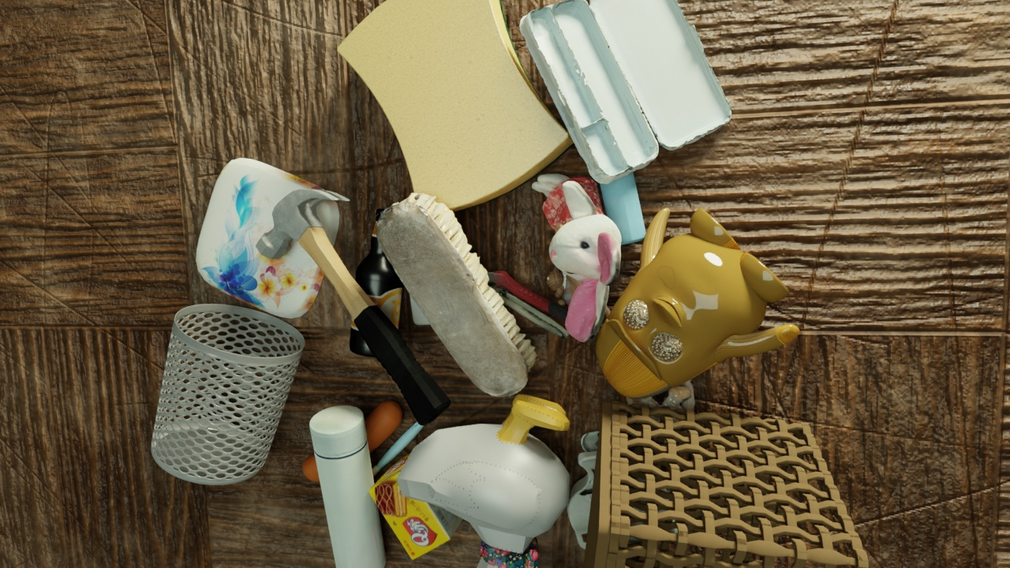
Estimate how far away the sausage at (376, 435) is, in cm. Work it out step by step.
Opposite edges: (307, 478), (401, 407)
True size across the line of sight ≈ 15.5 cm
Size in pixels = √((401 − 307)² + (478 − 407)²) = 118 px
Focal length ≈ 720 px
Depth = focal length × true size / size in pixels = 720 × 15.5 / 118 = 94.6 cm
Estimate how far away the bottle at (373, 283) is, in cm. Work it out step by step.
Opposite edges: (375, 226), (364, 356)
True size across the line of sight ≈ 16.3 cm
Size in pixels = √((375 − 364)² + (356 − 226)²) = 130 px
Depth = focal length × true size / size in pixels = 720 × 16.3 / 130 = 90.3 cm
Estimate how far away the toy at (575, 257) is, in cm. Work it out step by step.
Opposite edges: (544, 174), (585, 342)
True size across the line of sight ≈ 19.1 cm
Size in pixels = √((585 − 544)² + (342 − 174)²) = 173 px
Depth = focal length × true size / size in pixels = 720 × 19.1 / 173 = 79.5 cm
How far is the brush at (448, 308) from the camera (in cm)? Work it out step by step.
Opposite edges: (400, 202), (516, 394)
True size across the line of sight ≈ 26.2 cm
Size in pixels = √((516 − 400)² + (394 − 202)²) = 224 px
Depth = focal length × true size / size in pixels = 720 × 26.2 / 224 = 84.2 cm
